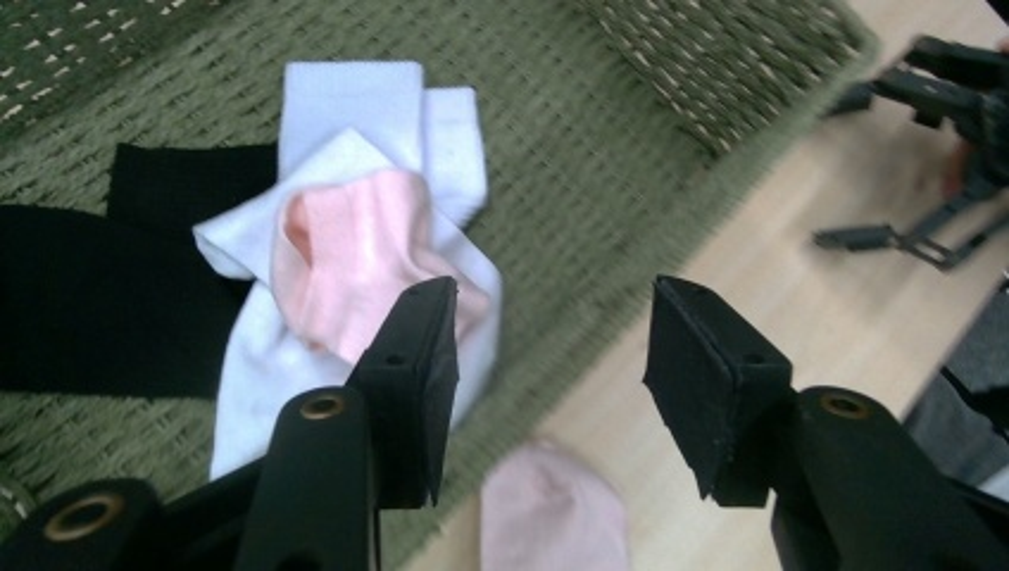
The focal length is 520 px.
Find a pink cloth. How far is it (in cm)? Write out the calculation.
Location: (351, 243)
Edges: (275, 292), (437, 252)
Size in the image = √((437 − 275)² + (292 − 252)²) = 167 px
Physical size ≈ 6.9 cm
Distance from the camera = focal length × physical size / size in the image = 520 × 6.9 / 167 = 21.5 cm
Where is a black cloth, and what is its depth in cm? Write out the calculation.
Location: (120, 308)
Edges: (138, 148), (138, 396)
Size in the image = 396 − 148 = 248 px
Physical size ≈ 11.5 cm
Distance from the camera = focal length × physical size / size in the image = 520 × 11.5 / 248 = 24.1 cm
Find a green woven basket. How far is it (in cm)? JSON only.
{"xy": [650, 96], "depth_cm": 31.3}
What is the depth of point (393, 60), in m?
0.285
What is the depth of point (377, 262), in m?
0.212
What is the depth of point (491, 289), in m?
0.263
